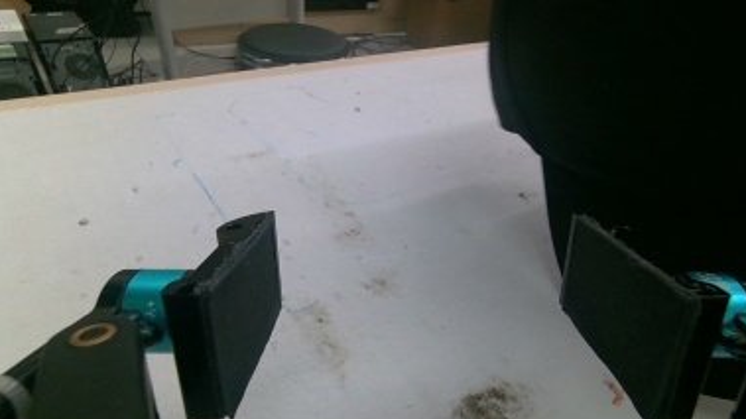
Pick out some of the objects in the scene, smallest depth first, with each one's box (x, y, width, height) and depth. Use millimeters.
- black round stool: [236, 24, 112, 45], 1125 mm
- computer tower: [24, 12, 86, 80], 1287 mm

